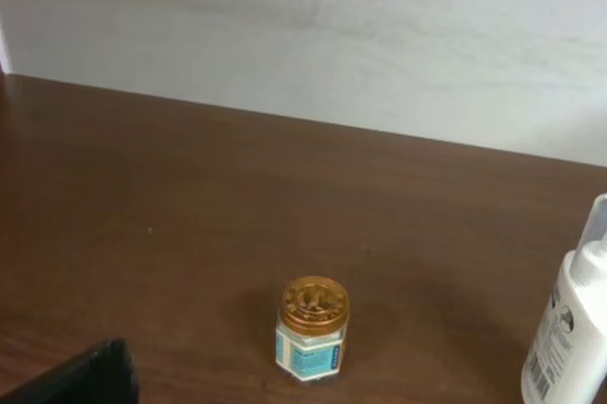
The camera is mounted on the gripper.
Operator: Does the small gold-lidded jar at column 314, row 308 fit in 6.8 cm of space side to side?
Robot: yes
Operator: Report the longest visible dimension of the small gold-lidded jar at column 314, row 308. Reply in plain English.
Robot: Physically, the small gold-lidded jar at column 314, row 308 is about 6.0 cm in length.
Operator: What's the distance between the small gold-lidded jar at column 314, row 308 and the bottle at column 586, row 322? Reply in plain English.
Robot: In the real scene, the small gold-lidded jar at column 314, row 308 and the bottle at column 586, row 322 are separated by 14.0 cm, point to point.
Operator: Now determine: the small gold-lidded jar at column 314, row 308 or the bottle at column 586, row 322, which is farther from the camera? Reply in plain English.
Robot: Comparing how far the small gold-lidded jar at column 314, row 308 and the bottle at column 586, row 322 are from the camera, the farther is the small gold-lidded jar.
